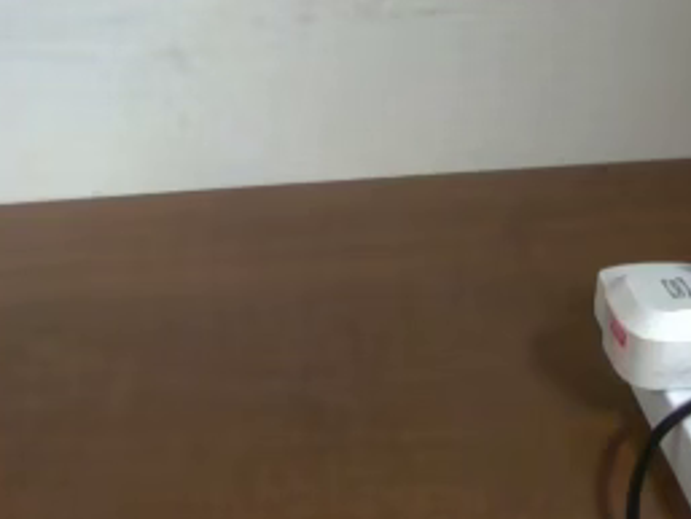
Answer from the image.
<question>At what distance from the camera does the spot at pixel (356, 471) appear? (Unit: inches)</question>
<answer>14.2 in</answer>
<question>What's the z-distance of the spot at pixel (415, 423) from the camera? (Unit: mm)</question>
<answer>386 mm</answer>
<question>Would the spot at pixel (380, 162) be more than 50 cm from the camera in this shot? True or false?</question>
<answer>true</answer>
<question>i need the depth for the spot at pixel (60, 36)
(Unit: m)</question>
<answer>0.571 m</answer>
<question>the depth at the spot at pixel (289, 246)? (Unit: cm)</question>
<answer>54.5 cm</answer>
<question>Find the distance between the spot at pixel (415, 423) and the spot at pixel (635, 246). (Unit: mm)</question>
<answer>210 mm</answer>
